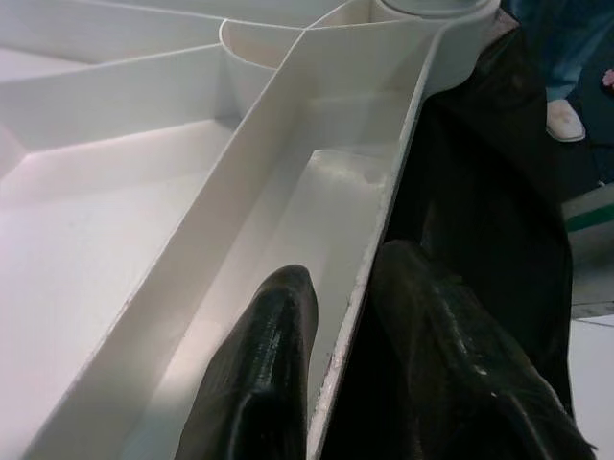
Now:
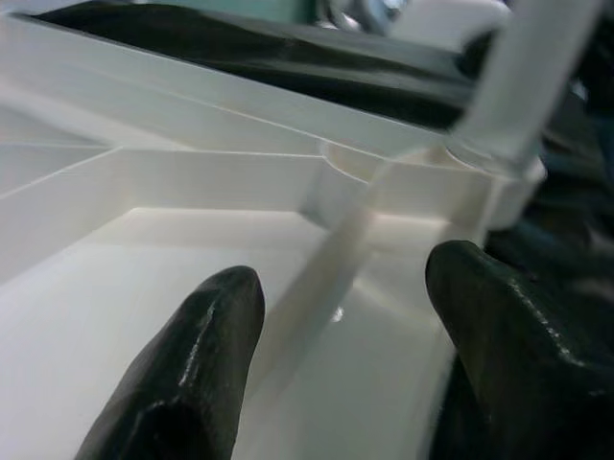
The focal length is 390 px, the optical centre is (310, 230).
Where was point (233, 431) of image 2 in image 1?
on the gripper
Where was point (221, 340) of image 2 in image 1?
on the gripper
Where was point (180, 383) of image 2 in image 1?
on the gripper
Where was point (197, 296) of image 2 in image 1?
on the gripper
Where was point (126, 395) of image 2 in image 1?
on the gripper
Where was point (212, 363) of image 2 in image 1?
on the gripper
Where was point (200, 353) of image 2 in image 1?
on the gripper
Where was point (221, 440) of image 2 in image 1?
on the gripper
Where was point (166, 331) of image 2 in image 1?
on the gripper
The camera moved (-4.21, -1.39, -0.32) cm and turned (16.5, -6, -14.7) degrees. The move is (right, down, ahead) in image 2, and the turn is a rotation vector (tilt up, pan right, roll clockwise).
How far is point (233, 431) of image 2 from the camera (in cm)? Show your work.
Same point in image 1: it moves with the camera, so can't triangulate
Estimated depth: about 7.1 cm
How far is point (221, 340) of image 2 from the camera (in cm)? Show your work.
Same point in image 1: it moves with the camera, so can't triangulate
Estimated depth: about 7.1 cm
